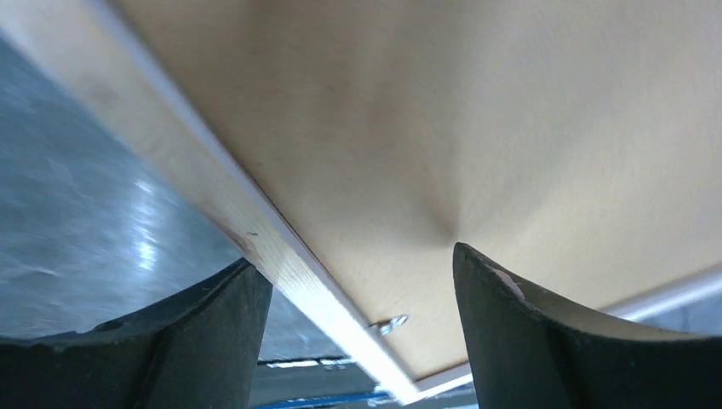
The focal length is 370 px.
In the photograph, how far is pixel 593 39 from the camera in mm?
105

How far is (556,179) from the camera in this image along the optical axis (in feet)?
0.468

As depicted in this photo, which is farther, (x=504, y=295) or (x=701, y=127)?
(x=701, y=127)

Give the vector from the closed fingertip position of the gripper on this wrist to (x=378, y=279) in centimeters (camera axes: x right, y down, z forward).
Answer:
(0.7, 1.4, 1.4)

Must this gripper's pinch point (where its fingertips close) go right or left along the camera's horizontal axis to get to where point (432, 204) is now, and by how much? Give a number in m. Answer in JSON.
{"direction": "right", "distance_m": 0.026}

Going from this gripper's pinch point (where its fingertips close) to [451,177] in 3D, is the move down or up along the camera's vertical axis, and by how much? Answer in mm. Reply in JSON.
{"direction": "up", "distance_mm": 28}

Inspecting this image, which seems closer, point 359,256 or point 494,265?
point 494,265

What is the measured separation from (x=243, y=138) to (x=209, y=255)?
6.0 centimetres

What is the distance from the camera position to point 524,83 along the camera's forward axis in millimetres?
110

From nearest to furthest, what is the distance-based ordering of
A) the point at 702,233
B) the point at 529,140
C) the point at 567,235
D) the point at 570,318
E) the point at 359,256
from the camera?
the point at 570,318
the point at 529,140
the point at 359,256
the point at 567,235
the point at 702,233

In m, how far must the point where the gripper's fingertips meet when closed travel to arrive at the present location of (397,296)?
0.040

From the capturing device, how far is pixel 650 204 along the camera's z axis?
166mm

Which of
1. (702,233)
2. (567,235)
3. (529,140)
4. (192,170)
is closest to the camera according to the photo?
(192,170)

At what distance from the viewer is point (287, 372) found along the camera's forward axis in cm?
22.9

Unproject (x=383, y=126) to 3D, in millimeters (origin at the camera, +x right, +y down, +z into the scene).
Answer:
(5, -24, 110)

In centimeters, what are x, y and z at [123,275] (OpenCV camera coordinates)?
(-9.2, 2.7, 13.9)

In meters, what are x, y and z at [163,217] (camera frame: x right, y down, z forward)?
(-0.069, 0.004, 0.124)

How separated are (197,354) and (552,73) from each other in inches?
4.78

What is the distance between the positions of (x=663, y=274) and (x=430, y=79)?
214mm

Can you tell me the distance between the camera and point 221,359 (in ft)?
0.307

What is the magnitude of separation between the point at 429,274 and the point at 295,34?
119 millimetres

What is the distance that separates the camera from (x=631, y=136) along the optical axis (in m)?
0.135

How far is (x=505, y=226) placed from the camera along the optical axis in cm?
15.6

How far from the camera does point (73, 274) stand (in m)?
0.132

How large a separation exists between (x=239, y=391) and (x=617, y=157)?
15.7cm

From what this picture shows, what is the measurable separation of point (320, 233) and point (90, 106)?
0.077m

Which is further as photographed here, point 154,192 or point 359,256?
point 359,256
